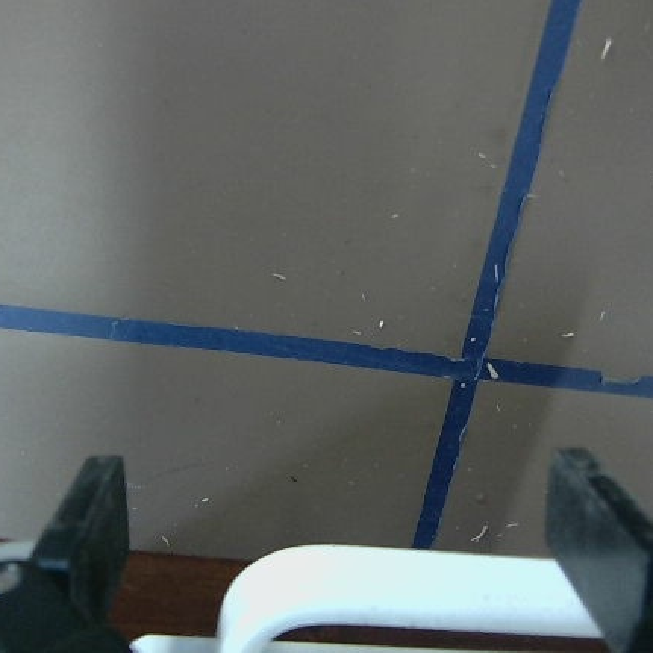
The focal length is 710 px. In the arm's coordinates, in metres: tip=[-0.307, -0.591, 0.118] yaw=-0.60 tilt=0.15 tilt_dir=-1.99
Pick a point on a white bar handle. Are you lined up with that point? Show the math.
White bar handle: pixel (397, 594)
Where the gripper would land: (313, 281)
Offset right in the image ≈ 0.015 m
Offset up in the image ≈ -0.042 m
Image right, in the arm's axes = (cos(yaw), sin(yaw)) = (cos(-0.60), sin(-0.60)) = (0.825, -0.565)
Image up, in the arm's axes = (-sin(yaw), cos(yaw)) = (0.565, 0.825)
Move = offset right · image right + offset up · image up = 0.015 · (0.825, -0.565) + (-0.042) · (0.565, 0.825) = (-0.011, -0.043) m
New position = tip + move = (-0.307, -0.591) + (-0.011, -0.043) = (-0.318, -0.634) m
Distance to move = √((-0.011)² + (-0.043)²) = 0.044 m
Lined up (within 0.02 m)? 0.044 ≥ 0.02, so no
